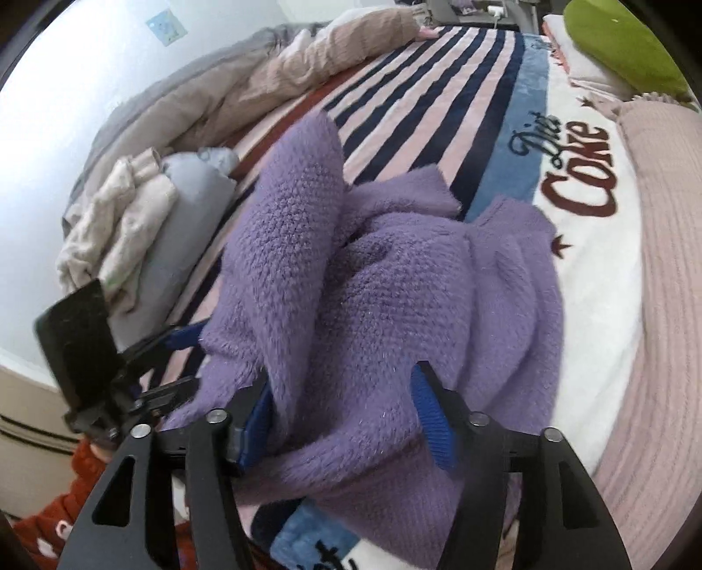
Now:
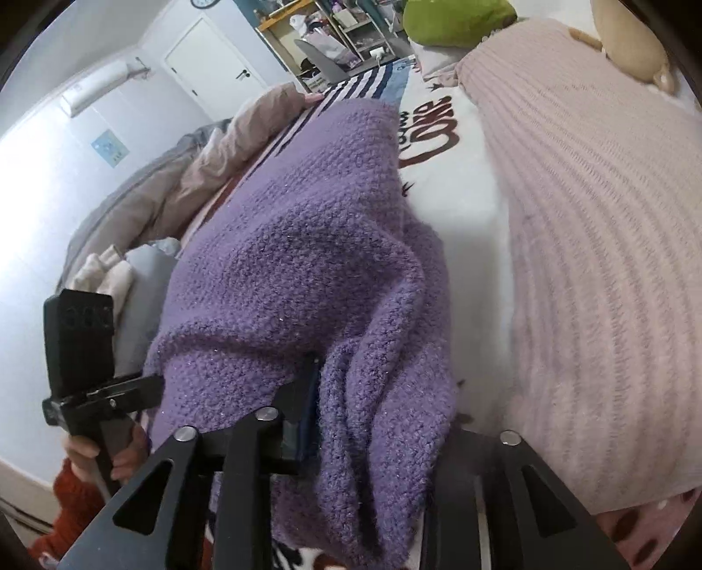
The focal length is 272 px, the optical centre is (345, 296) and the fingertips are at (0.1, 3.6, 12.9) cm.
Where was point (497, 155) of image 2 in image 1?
[655, 277]
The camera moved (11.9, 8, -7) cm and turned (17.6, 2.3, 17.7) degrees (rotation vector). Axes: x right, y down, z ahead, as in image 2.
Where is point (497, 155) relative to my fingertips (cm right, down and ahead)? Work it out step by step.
In image 1: (655, 277)
Lens distortion: too large to triangulate
Depth ~ 21.6 cm
Right of the camera ~ 15.5 cm
Down from the camera ~ -14.4 cm
Offset = (right, down, depth) - fingertips = (15.5, -14.4, 21.6) - (0.1, 3.6, 12.9) = (15.4, -18.0, 8.7) cm
If I closed now, would that point be between the fingertips? no
